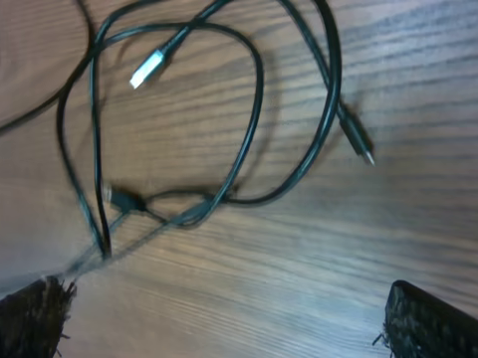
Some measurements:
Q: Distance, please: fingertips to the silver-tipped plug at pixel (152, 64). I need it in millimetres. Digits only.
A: 184
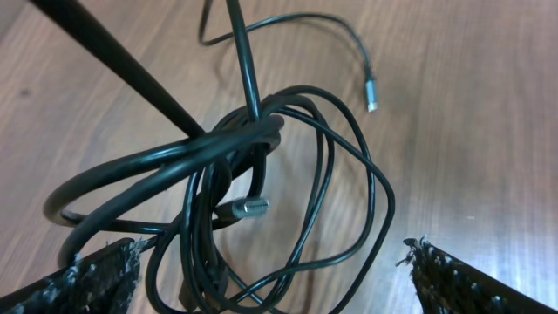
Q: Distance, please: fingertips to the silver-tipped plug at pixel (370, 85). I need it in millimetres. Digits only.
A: 233
